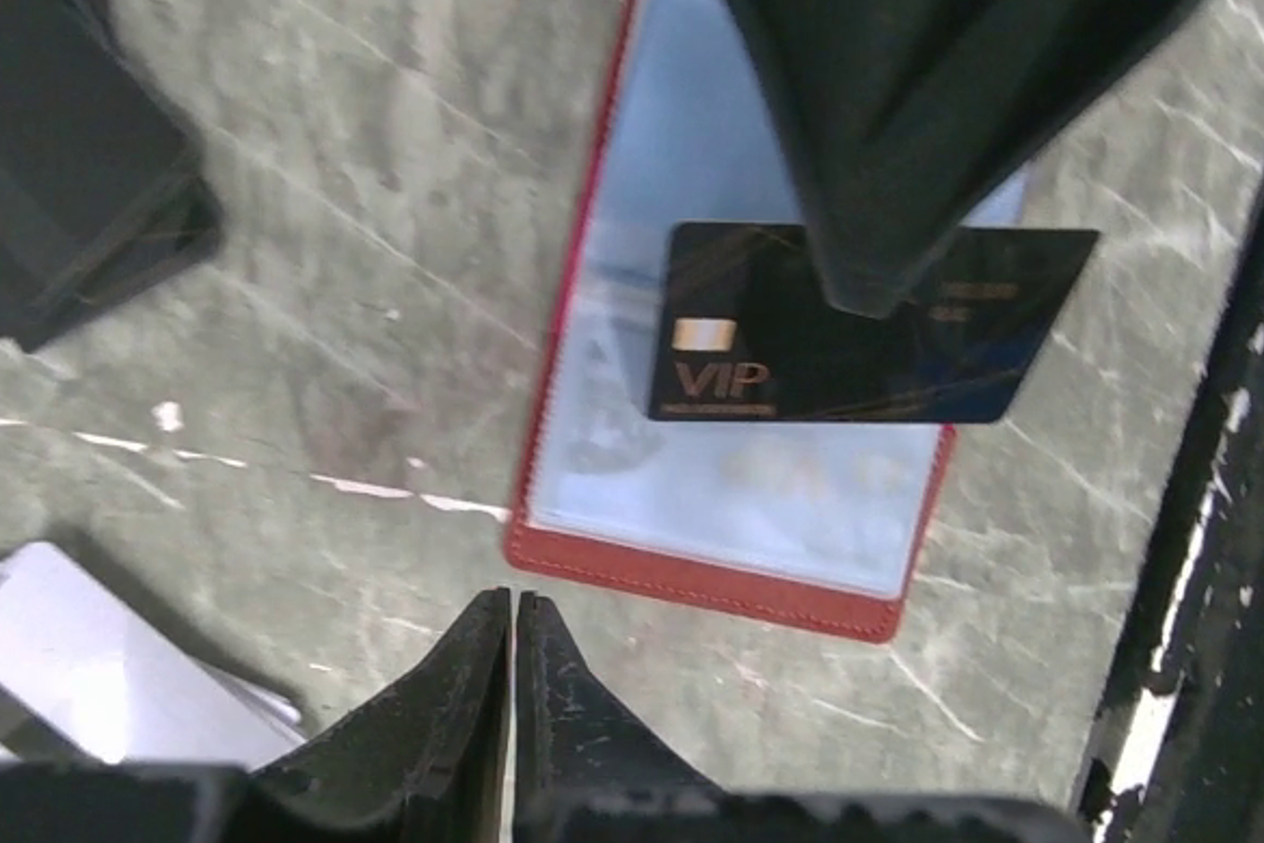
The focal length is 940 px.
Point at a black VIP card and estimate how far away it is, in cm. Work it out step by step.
Pixel: (768, 357)
Endpoints: (661, 321), (1048, 328)
Apparent size = sqrt((1048 - 661)**2 + (328 - 321)**2) = 387 px
Actual size ~ 8.3 cm
Distance from the camera = focal length * actual size / apparent size = 940 * 8.3 / 387 = 20.2 cm
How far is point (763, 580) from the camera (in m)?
0.24
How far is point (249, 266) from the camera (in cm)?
22.3
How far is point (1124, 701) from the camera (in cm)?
25.4
